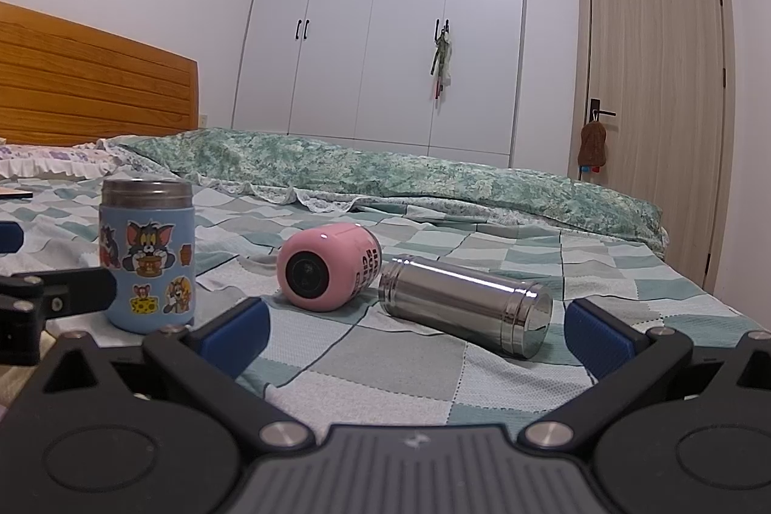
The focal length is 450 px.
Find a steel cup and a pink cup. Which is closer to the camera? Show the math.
Steel cup: at (467, 303), depth ~ 37.0 cm
Pink cup: at (328, 266), depth ~ 40.7 cm
Compare the depths: 37.0 < 40.7
Answer: steel cup
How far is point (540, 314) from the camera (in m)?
0.350
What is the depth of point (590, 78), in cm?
222.3
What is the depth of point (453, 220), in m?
1.096
